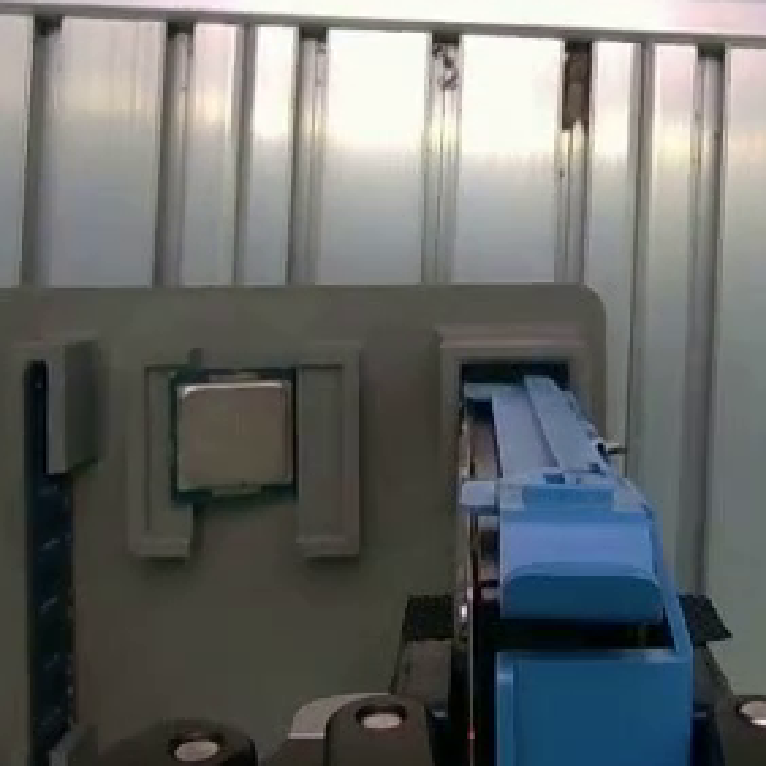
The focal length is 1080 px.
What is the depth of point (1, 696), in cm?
30.8
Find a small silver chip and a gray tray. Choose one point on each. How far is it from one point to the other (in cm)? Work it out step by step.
Small silver chip: at (237, 438), depth ≈ 30.4 cm
Gray tray: at (378, 351), depth ≈ 31.2 cm
Offset in the image plane ≈ 4.6 cm
Depth offset = 31.2 − 30.4 = 0.8 cm
Total distance = √(offset in the image plane² + depth offset²) = √(4.6² + 0.8²) = 4.7 cm
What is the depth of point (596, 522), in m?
0.133
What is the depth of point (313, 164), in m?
0.326
